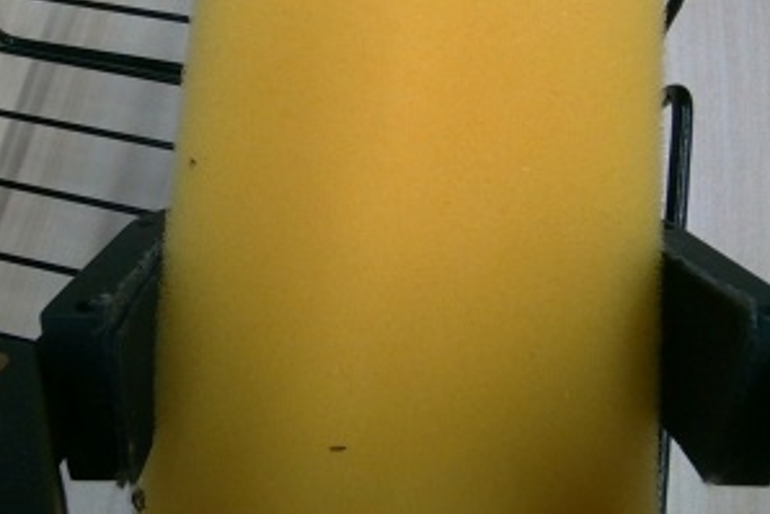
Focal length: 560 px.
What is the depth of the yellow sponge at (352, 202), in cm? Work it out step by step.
Real size ≈ 6.7 cm
Opposite edges: (173, 200), (656, 208)
Size in the image = √((656 - 173)² + (208 - 200)²) = 483 px
Distance = focal length · real size / size in the image = 560 · 6.7 / 483 = 7.8 cm
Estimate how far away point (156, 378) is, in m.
0.078
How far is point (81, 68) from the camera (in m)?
0.178
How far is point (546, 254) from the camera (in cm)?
7.2
